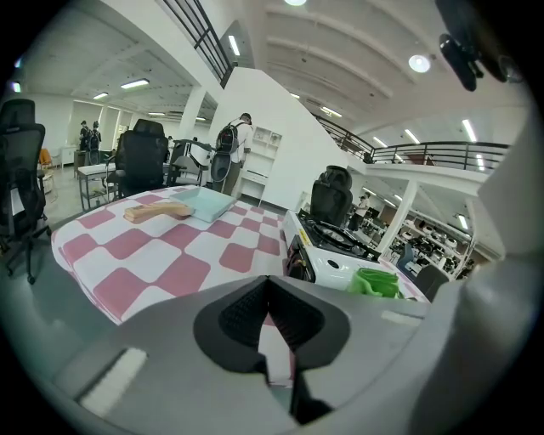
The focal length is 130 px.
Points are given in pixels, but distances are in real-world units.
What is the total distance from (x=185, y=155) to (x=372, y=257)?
8.646ft

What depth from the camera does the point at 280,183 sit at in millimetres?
3240

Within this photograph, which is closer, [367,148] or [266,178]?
[266,178]

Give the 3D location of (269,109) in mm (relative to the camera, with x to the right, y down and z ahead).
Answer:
(41, -2649, 2646)

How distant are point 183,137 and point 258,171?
6.269ft

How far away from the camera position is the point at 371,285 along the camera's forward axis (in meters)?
0.135

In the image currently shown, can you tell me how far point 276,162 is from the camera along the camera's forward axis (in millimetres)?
3064

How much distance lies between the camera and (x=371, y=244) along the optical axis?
3.416m

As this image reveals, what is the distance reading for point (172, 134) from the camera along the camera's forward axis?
3.478 metres

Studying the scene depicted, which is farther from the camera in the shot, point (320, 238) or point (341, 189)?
point (341, 189)

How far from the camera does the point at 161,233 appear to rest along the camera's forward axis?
0.227 m

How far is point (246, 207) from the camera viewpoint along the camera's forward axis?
56.7cm

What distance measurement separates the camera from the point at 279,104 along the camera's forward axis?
2600 millimetres

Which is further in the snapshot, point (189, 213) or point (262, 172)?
point (262, 172)

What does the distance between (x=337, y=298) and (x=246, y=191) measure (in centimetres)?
339.4

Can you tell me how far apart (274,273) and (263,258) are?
0.147ft

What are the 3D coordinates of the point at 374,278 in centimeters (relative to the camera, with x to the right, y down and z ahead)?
(15.1, 9.0, 14.0)

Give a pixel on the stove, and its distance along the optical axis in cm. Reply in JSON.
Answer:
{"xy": [332, 249], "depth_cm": 25.1}
